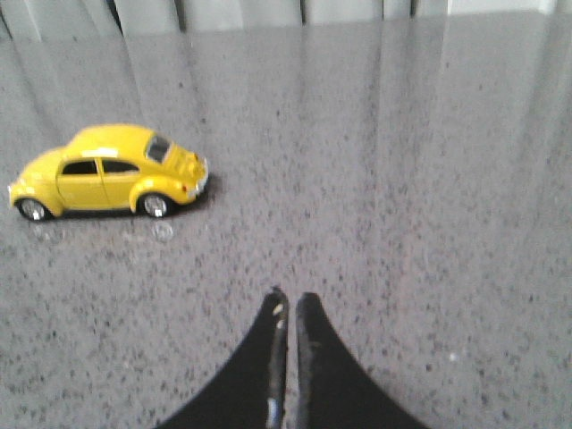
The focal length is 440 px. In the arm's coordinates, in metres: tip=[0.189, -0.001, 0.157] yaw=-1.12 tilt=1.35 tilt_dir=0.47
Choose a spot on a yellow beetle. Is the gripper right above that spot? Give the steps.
Yellow beetle: pixel (116, 165)
Spot straight below the gripper: (310, 427)
Offset right in the image ≈ -0.091 m
Offset up in the image ≈ 0.127 m
Image right, in the arm's axes = (cos(yaw), sin(yaw)) = (cos(-1.12), sin(-1.12)) = (0.436, -0.900)
Image up, in the arm's axes = (-sin(yaw), cos(yaw)) = (0.900, 0.436)
Move = offset right · image right + offset up · image up = -0.091 · (0.436, -0.900) + 0.127 · (0.900, 0.436) = (0.075, 0.137) m
New position = tip + move = (0.189, -0.001) + (0.075, 0.137) = (0.264, 0.136) m
Distance to move = √(0.075² + 0.137²) = 0.156 m
Lined up (within 0.02 m)? 0.156 ≥ 0.02, so no
